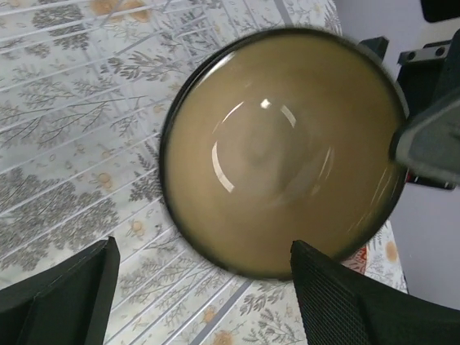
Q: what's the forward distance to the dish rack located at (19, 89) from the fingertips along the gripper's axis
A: 20.4 cm ahead.
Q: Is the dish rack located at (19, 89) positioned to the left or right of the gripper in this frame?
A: Left, judging by the image.
